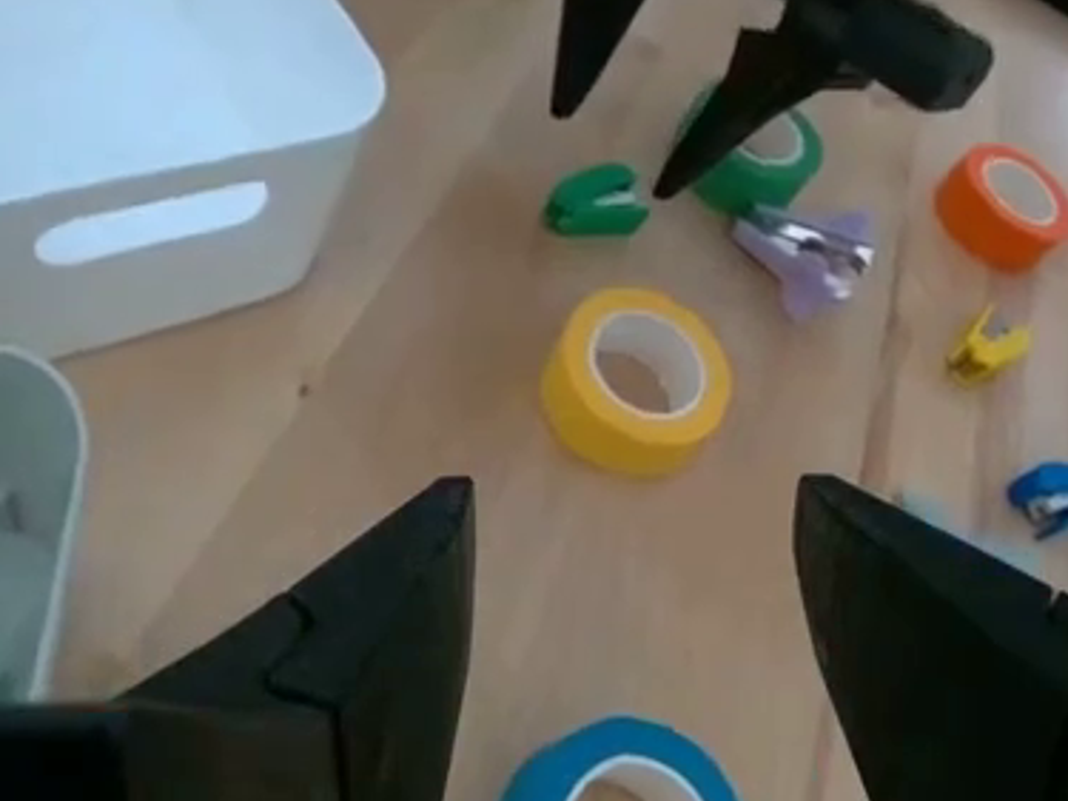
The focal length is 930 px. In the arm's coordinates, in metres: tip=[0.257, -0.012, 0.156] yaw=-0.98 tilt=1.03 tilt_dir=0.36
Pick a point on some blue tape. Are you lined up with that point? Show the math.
Blue tape: at (616, 788)
Spot straight below the gripper: (353, 784)
Offset right in the image ≈ 0.071 m
Offset up in the image ≈ 0.003 m
Image right, in the arm's axes = (cos(yaw), sin(yaw)) = (cos(-0.98), sin(-0.98)) = (0.557, -0.830)
Image up, in the arm's axes = (-sin(yaw), cos(yaw)) = (0.830, 0.557)
Move = offset right × image right + offset up × image up = 0.071 × (0.557, -0.830) + 0.003 × (0.830, 0.557) = (0.042, -0.057) m
Target = tip + move = (0.257, -0.012) + (0.042, -0.057) = (0.299, -0.069) m
Distance to move = √(0.042² + (-0.057)²) = 0.071 m
Lined up (within 0.02 m)? 0.071 ≥ 0.02, so no
